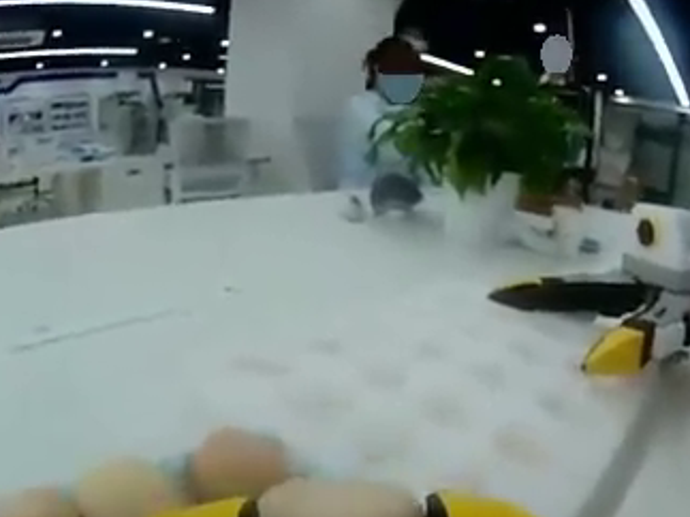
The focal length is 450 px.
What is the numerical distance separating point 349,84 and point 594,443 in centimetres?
356.3

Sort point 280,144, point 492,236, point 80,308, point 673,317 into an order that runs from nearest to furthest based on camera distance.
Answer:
point 673,317
point 80,308
point 492,236
point 280,144

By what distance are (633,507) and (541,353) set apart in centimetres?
13.8

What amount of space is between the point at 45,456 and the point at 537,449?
267 millimetres

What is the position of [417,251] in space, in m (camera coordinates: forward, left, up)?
(0.686, -0.111, 0.012)

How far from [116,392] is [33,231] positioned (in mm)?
652

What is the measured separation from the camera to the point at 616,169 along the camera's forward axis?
495.2 centimetres

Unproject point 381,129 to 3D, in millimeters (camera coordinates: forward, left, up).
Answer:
(882, -73, 260)

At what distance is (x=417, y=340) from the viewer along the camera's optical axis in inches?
12.50

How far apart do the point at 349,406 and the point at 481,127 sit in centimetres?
58.8

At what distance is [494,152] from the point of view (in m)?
0.705

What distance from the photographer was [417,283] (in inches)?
20.98

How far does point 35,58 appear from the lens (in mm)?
4484

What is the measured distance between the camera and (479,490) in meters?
0.168

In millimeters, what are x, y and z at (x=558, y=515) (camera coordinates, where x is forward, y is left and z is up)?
(149, -89, -104)

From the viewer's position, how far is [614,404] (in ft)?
0.767

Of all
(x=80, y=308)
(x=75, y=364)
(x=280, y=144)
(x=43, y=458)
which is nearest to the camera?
(x=43, y=458)

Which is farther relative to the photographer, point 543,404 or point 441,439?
point 543,404

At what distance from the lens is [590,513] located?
0.148 meters

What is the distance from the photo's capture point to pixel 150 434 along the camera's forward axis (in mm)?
233

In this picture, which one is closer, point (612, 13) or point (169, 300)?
point (169, 300)

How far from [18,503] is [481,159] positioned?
2.403 feet

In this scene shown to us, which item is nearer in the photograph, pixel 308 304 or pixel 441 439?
pixel 441 439
